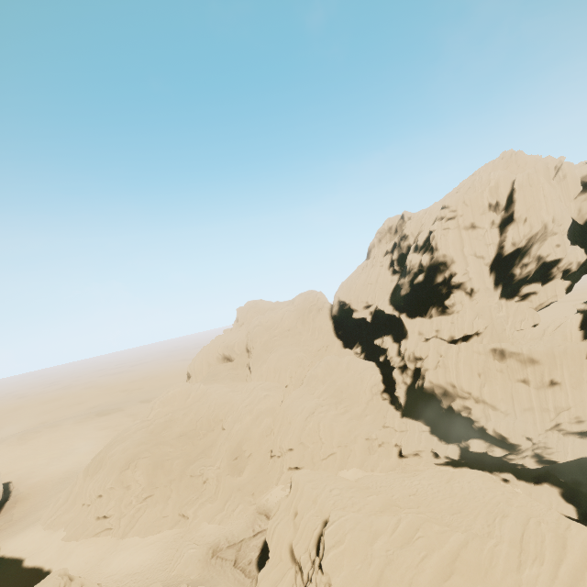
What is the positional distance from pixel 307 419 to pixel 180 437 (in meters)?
20.2

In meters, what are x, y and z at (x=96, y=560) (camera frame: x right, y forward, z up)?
(-24.28, 36.22, -32.99)

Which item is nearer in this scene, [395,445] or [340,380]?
[395,445]

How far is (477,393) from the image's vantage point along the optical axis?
37.1 m

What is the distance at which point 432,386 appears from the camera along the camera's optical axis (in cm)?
4006

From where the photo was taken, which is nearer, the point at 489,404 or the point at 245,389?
the point at 489,404

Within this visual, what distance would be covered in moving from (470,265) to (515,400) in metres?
17.9

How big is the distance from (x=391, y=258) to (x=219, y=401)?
42.5m

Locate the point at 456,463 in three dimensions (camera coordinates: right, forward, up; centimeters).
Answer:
(2285, 4119, -2388)

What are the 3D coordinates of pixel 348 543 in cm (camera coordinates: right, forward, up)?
(353, 1900, -1618)

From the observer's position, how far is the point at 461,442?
132 feet

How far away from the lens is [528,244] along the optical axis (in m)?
39.6

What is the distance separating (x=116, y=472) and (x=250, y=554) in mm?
21244

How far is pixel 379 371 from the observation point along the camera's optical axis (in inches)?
2096

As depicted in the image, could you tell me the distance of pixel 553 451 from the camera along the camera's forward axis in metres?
34.2

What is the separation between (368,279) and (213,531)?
162ft

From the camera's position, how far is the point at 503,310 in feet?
150

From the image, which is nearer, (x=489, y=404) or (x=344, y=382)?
(x=489, y=404)

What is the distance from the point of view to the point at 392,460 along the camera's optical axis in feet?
143

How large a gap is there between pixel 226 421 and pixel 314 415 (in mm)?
14427

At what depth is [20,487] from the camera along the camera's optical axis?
51.8 meters
